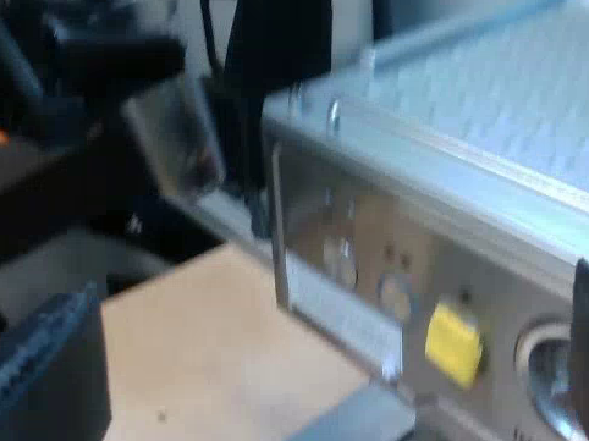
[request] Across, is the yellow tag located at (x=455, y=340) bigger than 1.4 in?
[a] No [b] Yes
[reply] a
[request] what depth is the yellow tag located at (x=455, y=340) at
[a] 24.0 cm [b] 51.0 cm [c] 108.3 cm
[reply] a
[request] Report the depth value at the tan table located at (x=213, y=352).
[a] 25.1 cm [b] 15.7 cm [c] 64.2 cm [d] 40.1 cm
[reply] c
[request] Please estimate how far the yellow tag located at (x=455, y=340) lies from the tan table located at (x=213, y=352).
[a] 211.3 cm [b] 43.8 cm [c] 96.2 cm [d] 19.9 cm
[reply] b
